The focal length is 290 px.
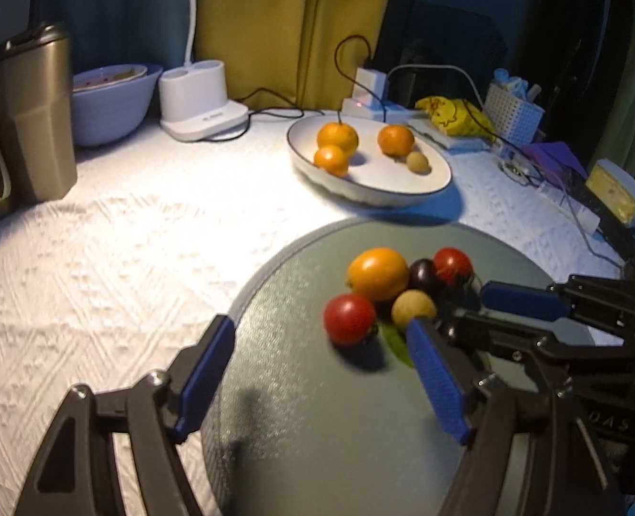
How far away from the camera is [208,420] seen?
114mm

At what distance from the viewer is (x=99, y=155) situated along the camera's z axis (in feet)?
0.810

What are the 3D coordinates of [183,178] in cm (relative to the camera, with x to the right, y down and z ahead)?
(-12.3, -7.1, 23.9)

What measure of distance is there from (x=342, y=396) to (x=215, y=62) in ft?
1.292

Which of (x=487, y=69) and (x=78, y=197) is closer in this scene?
(x=78, y=197)

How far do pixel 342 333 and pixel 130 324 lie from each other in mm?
118

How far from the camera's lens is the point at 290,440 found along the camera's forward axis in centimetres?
11.5

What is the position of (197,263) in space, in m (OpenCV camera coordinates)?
(-0.077, 0.004, 0.178)

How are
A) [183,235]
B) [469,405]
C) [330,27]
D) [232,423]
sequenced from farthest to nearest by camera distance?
[330,27], [183,235], [232,423], [469,405]

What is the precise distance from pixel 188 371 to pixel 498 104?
60.9 centimetres

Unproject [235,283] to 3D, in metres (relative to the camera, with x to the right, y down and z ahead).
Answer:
(-0.050, 0.016, 0.173)

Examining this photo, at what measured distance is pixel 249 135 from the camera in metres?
0.322

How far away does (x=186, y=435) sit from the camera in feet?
0.215

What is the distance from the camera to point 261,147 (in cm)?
30.3

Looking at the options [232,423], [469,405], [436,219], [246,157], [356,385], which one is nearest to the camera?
[469,405]

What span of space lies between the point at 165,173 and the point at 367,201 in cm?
18.8

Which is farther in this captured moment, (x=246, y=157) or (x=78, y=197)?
(x=246, y=157)

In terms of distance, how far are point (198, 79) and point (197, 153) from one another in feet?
0.343

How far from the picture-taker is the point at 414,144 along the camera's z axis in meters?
0.325

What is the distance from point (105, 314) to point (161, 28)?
32.7 centimetres

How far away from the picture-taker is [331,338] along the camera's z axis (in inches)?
5.66

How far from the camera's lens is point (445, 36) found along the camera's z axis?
0.431 meters

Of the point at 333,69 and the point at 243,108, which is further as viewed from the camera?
the point at 333,69
